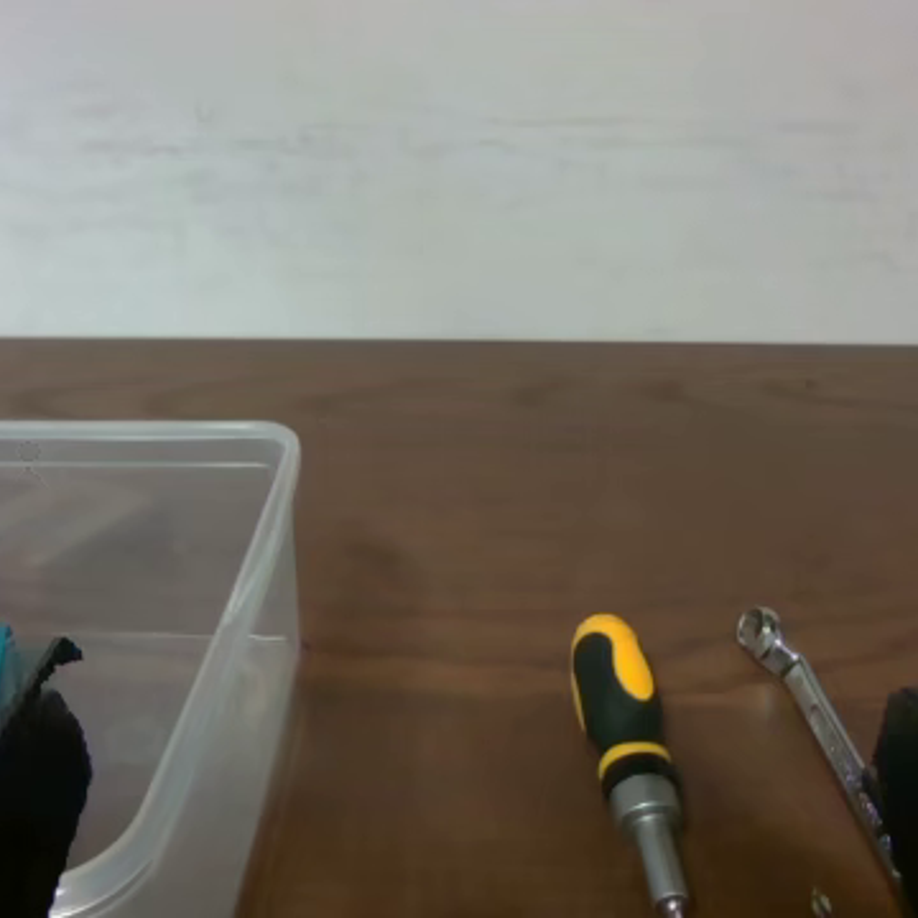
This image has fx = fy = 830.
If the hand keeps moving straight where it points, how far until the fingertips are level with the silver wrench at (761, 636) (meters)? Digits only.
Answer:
0.207
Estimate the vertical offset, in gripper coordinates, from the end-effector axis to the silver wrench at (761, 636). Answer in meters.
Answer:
down 0.137
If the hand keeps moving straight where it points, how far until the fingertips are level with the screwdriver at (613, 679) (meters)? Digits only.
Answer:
0.159
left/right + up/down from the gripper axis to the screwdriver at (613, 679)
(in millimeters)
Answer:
right 48, down 120
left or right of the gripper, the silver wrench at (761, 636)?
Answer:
right
